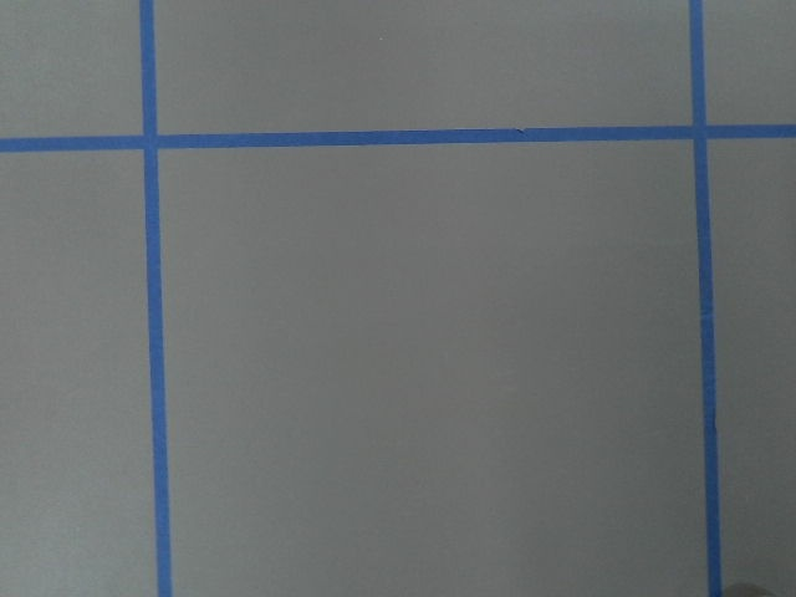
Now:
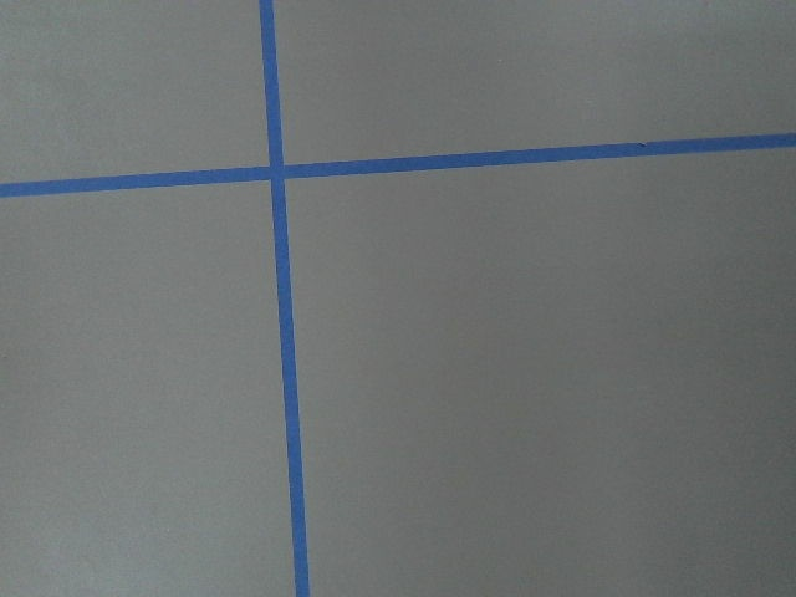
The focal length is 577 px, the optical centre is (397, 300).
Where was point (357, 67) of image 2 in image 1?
[236, 39]
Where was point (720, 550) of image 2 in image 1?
[583, 536]
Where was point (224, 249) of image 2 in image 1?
[93, 218]
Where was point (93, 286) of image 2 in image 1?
out of view
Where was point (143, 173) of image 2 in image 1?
[12, 137]
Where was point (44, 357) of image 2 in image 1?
out of view
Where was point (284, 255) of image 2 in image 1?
[154, 227]
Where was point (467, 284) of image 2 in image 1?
[340, 263]
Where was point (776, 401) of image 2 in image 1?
[643, 390]
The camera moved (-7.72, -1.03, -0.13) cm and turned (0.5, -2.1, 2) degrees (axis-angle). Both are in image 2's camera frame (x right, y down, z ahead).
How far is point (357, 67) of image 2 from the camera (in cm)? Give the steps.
Same point in image 1: (236, 39)
Lens distortion: small
Corrected for the turn = (236, 39) rotated by (-0.5, 2.1, -2) degrees = (250, 53)
Shift in x = 250 - 357 = -107 px
Pixels from centre = 250 - 397 = -147 px
Depth = (focal length * move right - pixels from centre * move ahead) / shift = (577 * (-7.72) - (-147) * (-0.13)) / (-107) = (-4454.44 - 19.11) / (-107) = -4473.55 / (-107) = 41.8 cm
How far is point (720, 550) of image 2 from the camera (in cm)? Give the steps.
Same point in image 1: (583, 536)
Lens distortion: small
Corrected for the turn = (583, 536) rotated by (-0.5, 2.1, -2) degrees = (616, 538)
Shift in x = 616 - 720 = -104 px
Pixels from centre = 616 - 397 = 219 px
Depth = (focal length * move right - pixels from centre * move ahead) / shift = (577 * (-7.72) - 219 * (-0.13)) / (-104) = (-4454.44 - (-28.47)) / (-104) = -4425.97 / (-104) = 42.6 cm
